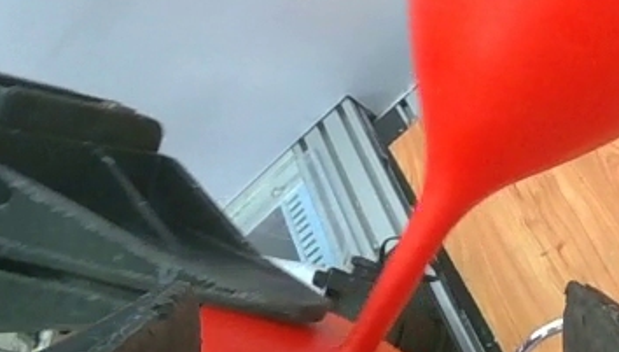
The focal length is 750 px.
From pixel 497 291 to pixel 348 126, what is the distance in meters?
0.279

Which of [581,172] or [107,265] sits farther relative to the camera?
[581,172]

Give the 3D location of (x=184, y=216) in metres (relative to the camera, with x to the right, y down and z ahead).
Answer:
(-0.034, 0.012, 0.218)

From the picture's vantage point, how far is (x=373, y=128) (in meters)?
0.827

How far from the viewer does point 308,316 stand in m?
0.181

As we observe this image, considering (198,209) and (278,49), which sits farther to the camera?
(278,49)

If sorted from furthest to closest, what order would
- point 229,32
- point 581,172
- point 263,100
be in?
1. point 263,100
2. point 229,32
3. point 581,172

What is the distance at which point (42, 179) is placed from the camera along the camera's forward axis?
201mm

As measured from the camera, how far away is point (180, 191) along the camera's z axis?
22.3 cm

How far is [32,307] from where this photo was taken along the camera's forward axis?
0.180 meters

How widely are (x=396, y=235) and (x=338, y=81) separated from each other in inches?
7.81

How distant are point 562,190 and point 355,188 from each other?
0.234m

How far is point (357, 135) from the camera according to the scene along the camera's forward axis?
81.1 cm

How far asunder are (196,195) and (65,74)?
0.553 meters

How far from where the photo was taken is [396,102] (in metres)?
0.823

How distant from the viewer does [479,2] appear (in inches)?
5.41

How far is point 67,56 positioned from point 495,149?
632 millimetres

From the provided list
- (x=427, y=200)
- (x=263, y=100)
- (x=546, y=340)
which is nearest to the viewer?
(x=427, y=200)

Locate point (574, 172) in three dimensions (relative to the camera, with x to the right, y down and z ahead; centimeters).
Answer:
(22.5, -0.3, 61.4)

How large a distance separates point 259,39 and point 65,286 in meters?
0.603

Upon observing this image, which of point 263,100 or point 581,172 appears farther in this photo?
point 263,100

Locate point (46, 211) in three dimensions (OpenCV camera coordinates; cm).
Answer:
(-5.8, 0.8, 17.6)

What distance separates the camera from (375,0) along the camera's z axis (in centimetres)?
76.4
